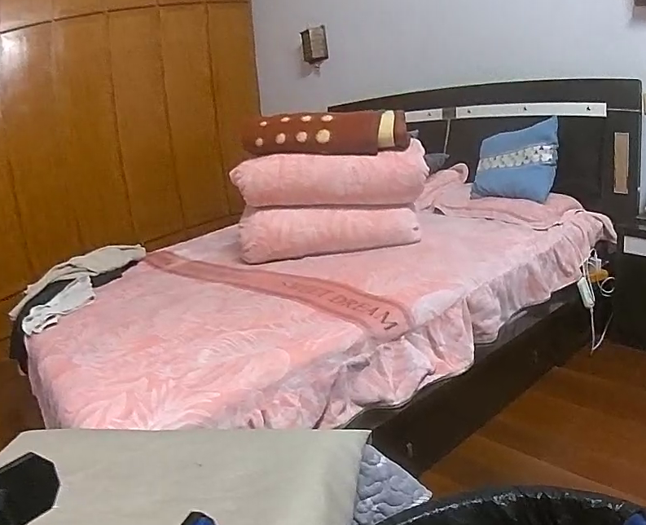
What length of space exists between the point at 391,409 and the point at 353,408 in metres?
0.092

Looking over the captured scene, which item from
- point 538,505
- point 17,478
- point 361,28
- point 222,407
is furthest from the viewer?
point 361,28

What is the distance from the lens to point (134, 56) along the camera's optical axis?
320.5 cm

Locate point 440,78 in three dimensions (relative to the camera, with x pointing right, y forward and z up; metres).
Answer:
(0.576, 2.517, 1.006)

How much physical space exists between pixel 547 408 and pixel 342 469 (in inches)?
42.53

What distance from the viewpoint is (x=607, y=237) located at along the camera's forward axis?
1727mm

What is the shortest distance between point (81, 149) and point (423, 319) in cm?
285.5

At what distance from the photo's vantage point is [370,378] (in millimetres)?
1044

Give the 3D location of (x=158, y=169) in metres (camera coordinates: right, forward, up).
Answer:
(-1.193, 3.456, 0.699)

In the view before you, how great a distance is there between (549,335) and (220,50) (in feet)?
10.673

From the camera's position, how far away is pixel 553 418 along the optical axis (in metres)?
1.299

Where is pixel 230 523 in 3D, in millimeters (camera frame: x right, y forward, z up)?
(-101, 444, -251)

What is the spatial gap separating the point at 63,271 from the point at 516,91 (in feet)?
6.929

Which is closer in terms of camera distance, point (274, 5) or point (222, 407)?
point (222, 407)

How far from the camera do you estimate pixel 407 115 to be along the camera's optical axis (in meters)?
2.680

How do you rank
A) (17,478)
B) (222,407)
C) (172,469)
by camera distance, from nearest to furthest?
1. (17,478)
2. (172,469)
3. (222,407)

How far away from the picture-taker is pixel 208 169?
370.0cm

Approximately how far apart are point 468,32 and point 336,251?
1508 millimetres

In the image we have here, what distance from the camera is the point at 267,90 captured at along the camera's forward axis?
12.391ft

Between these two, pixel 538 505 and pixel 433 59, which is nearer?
pixel 538 505

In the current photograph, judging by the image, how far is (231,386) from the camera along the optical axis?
87.6cm

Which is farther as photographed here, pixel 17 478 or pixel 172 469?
pixel 172 469

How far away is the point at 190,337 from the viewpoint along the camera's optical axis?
1.111 m
